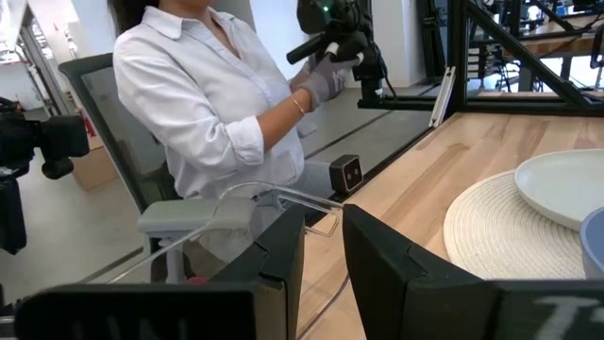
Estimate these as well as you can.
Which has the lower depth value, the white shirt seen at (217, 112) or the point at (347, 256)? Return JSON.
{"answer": "point at (347, 256)"}
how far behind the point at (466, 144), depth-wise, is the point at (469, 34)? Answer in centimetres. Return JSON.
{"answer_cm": 10.9}
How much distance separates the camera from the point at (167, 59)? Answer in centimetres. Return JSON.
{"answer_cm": 54.0}
